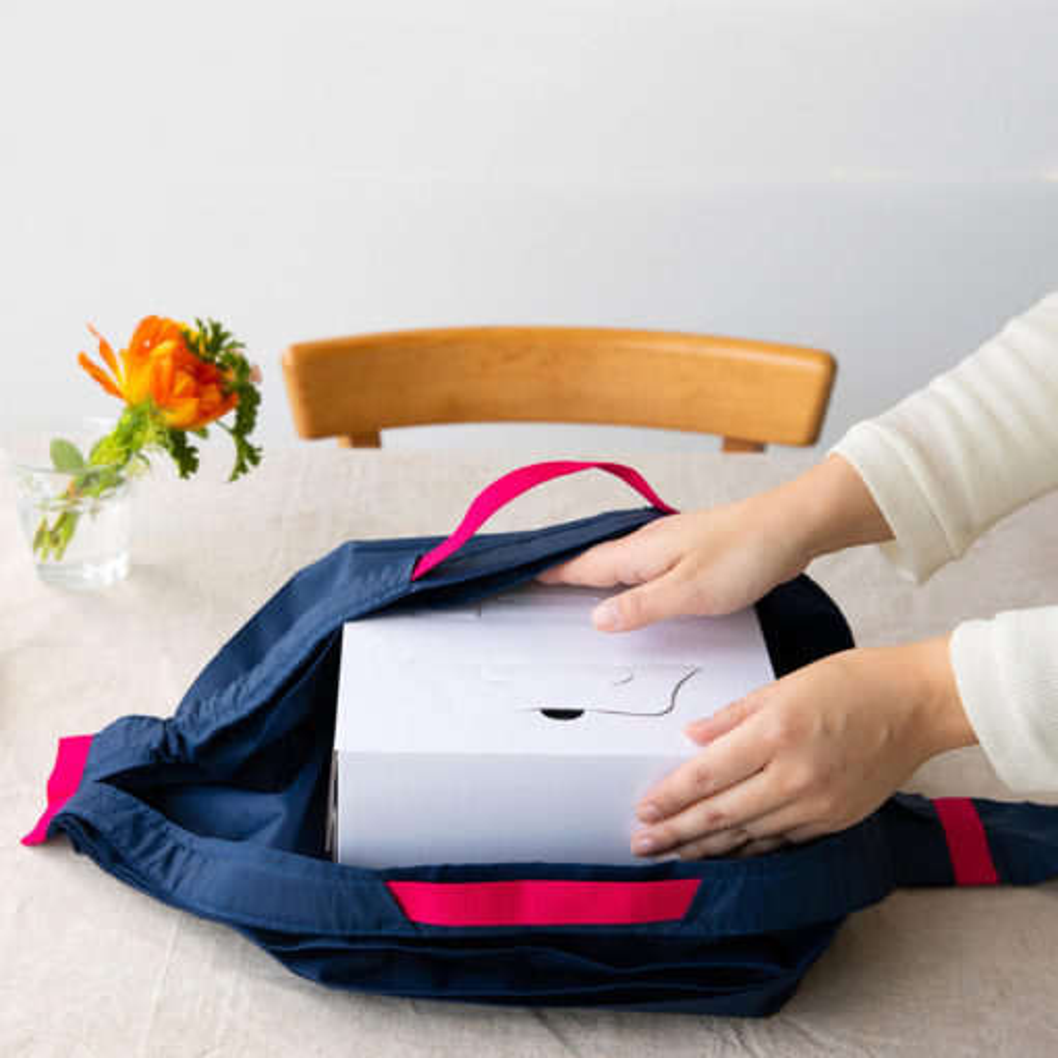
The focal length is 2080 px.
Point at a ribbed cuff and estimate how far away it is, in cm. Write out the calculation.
Location: (897, 500)
Edges: (857, 424), (934, 571)
Span in the image = sqrt((934 - 857)**2 + (571 - 424)**2) = 166 px
Actual span ~ 8.8 cm
Distance = focal length * actual span / span in the image = 2080 * 8.8 / 166 = 110.3 cm
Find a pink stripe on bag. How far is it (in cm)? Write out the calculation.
Location: (544, 903)
Edges: (395, 899), (693, 895)
Span in the image = sqrt((693 - 395)**2 + (899 - 895)**2) = 298 px
Actual span ~ 13.7 cm
Distance = focal length * actual span / span in the image = 2080 * 13.7 / 298 = 95.6 cm
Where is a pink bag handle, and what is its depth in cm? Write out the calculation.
Location: (521, 486)
Edges: (415, 565), (629, 467)
Span in the image = sqrt((629 - 415)**2 + (565 - 467)**2) = 235 px
Actual span ~ 11.8 cm
Distance = focal length * actual span / span in the image = 2080 * 11.8 / 235 = 104.4 cm
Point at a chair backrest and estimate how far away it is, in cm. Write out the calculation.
Location: (557, 382)
Edges: (287, 378), (830, 386)
Span in the image = sqrt((830 - 287)**2 + (386 - 378)**2) = 543 px
Actual span ~ 39.5 cm
Distance = focal length * actual span / span in the image = 2080 * 39.5 / 543 = 151.3 cm
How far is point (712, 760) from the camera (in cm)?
95.9
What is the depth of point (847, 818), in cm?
97.9
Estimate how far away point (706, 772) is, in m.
0.959
